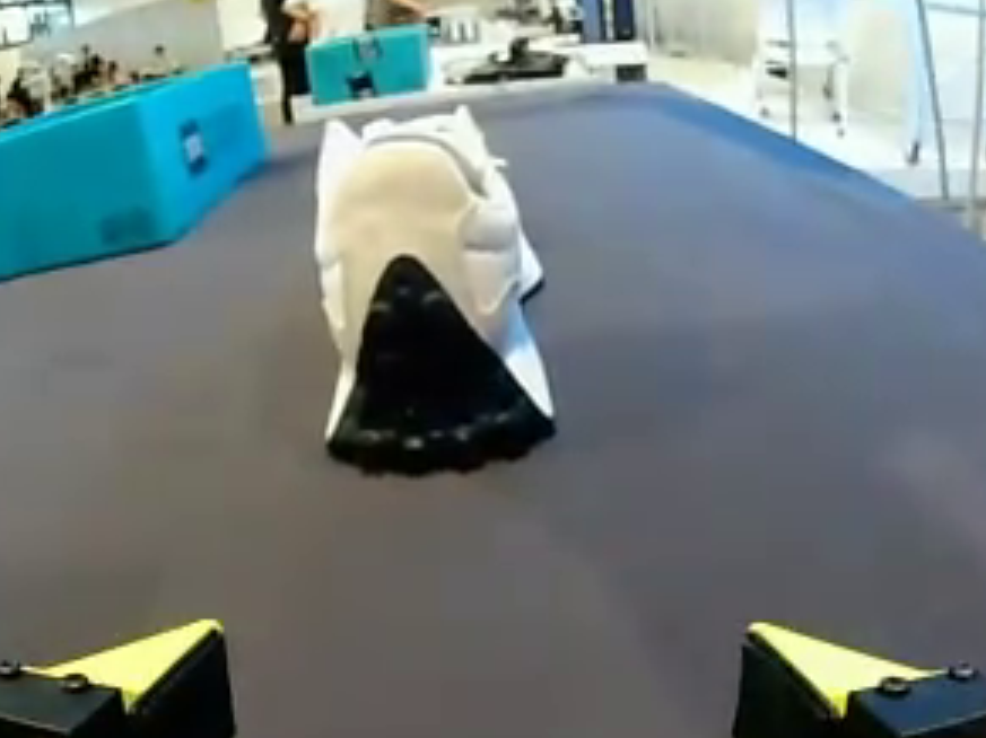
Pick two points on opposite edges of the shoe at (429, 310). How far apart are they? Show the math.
True size ≈ 13.2 cm
Endpoints: (415, 120), (442, 467)
Apparent size = √((442 - 415)² + (467 - 120)²) = 348 px
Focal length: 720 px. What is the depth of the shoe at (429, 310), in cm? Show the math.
Distance from the camera = focal length · true size / apparent size = 720 · 13.2 / 348 = 27.3 cm
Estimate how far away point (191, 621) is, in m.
0.213
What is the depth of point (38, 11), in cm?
585.9
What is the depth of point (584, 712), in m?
0.174
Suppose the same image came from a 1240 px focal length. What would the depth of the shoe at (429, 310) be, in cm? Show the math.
Distance from the camera = focal length · true size / apparent size = 1240 · 13.2 / 348 = 47.0 cm
